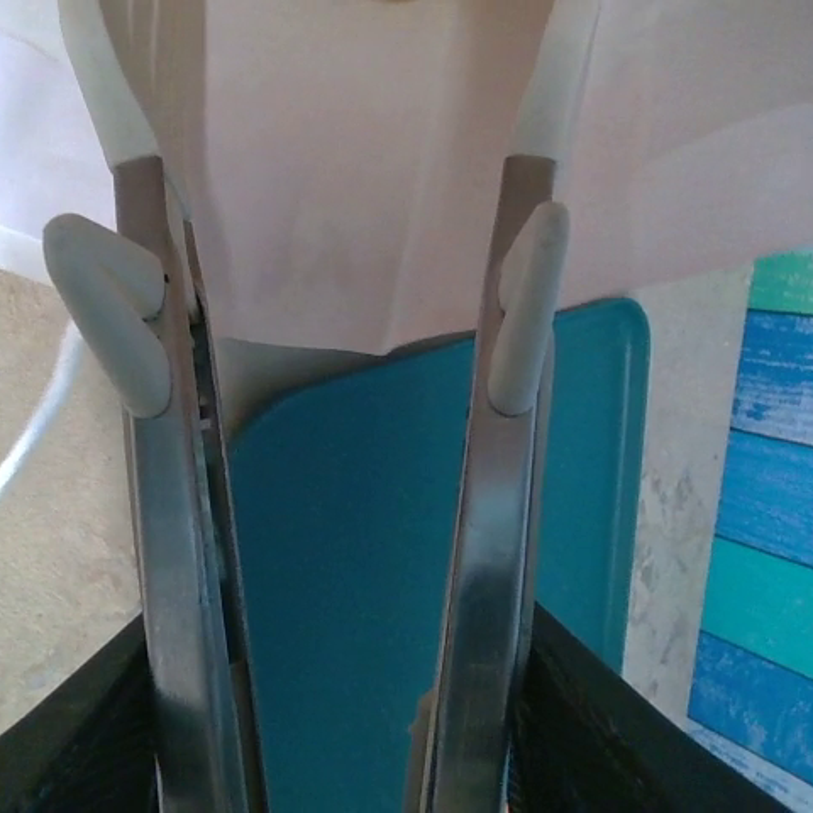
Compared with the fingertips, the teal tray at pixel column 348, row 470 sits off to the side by 0.003 meters right.
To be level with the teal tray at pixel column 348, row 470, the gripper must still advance 0.153 meters.
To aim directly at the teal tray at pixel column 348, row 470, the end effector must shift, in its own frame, down.
